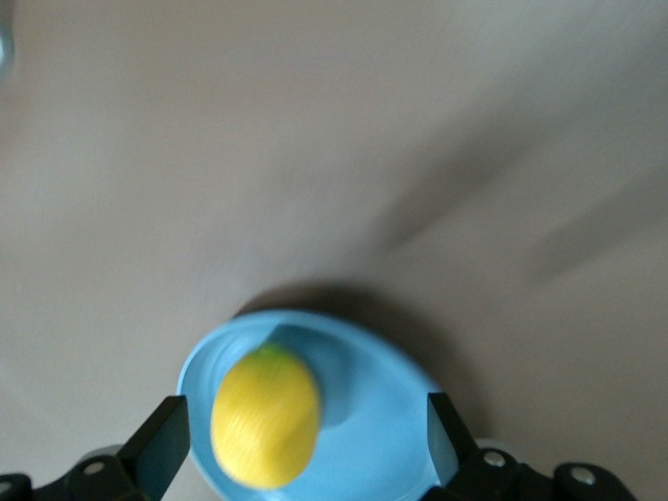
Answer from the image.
The gripper needs to line up with the blue plate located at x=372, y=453; what side-to-side move does that take, in m? -> right: 0.035 meters
depth from camera for the blue plate
(Unit: m) -> 0.266 meters
In the wrist camera's image, what's the vertical gap between the blue plate and the gripper's pointing direction, in m? -> down: 0.085 meters
